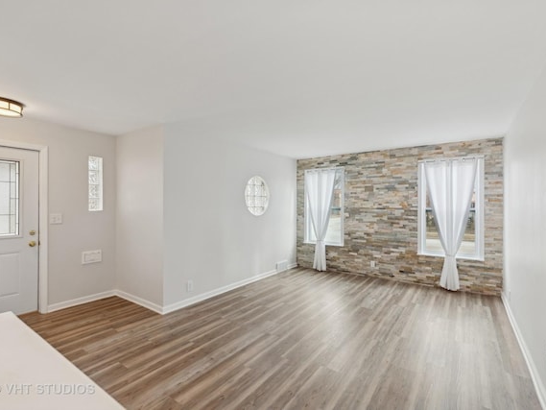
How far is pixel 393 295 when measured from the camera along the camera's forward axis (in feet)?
14.6

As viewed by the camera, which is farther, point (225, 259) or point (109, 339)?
point (225, 259)

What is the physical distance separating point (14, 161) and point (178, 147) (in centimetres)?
196

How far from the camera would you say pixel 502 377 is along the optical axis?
2.38m

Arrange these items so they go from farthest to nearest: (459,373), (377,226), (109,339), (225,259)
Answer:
1. (377,226)
2. (225,259)
3. (109,339)
4. (459,373)

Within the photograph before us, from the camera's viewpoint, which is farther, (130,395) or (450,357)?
(450,357)

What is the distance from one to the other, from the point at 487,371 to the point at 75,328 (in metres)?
4.13

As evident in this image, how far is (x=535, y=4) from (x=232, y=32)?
5.44ft

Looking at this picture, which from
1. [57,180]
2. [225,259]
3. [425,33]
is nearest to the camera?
[425,33]

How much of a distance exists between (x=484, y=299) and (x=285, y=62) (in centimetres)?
457

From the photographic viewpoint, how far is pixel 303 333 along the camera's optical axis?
3133 millimetres

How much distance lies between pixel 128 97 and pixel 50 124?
5.57ft

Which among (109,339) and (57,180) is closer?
(109,339)

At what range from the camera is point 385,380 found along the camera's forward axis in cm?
231

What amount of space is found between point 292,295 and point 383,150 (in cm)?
320

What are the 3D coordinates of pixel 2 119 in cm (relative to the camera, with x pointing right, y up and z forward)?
(-320, 101, 320)

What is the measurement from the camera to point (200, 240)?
411 centimetres

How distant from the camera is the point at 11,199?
11.0 feet

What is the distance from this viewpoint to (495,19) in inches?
64.8

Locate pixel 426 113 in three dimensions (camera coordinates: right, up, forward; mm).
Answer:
(1774, 1056, 3290)

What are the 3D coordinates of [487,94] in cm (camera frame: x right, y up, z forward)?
(206, 106, 275)

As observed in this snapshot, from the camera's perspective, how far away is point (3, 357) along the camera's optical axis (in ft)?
3.25

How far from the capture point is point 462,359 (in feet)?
8.70
